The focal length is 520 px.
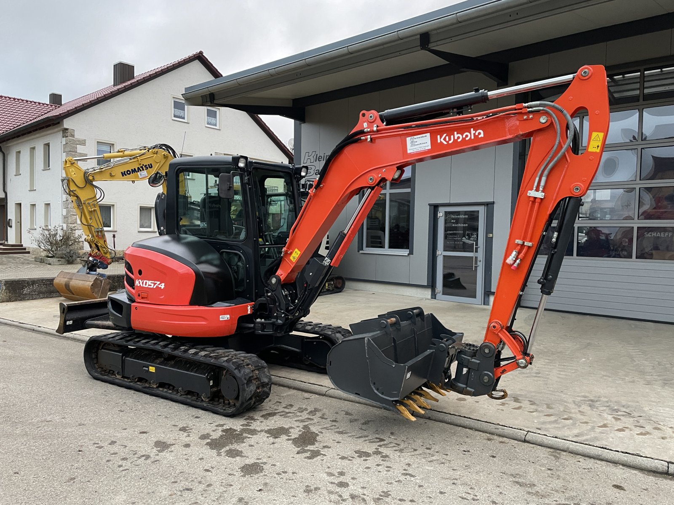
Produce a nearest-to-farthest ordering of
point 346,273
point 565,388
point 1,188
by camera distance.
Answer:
point 565,388
point 346,273
point 1,188

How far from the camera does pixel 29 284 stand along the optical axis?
1164cm

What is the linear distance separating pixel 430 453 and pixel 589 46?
8.23 m

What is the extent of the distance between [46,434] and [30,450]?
0.32 meters

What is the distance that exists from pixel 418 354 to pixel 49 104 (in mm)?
31449

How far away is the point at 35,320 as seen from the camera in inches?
366

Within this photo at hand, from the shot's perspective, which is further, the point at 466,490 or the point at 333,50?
the point at 333,50

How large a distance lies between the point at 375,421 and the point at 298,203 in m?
2.63

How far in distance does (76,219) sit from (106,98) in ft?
16.7

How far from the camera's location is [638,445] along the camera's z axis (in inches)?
163

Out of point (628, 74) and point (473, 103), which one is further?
point (628, 74)

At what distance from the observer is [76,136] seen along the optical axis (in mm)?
20578

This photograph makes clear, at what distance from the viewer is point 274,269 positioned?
218 inches

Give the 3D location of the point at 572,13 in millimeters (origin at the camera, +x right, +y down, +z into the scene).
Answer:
(3618, -3670, 7934)

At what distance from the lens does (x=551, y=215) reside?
12.7 feet

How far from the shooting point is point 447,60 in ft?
30.5

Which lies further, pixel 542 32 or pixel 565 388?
pixel 542 32

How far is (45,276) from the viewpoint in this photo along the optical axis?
1338 centimetres

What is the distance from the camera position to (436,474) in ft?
12.1

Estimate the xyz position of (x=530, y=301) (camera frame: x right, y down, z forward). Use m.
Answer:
(3.85, 0.98, 10.30)

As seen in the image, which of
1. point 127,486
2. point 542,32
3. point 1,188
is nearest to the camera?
point 127,486

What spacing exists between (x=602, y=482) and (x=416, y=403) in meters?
1.46

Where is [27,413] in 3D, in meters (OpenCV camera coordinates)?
(-2.88, 1.50, 4.81)
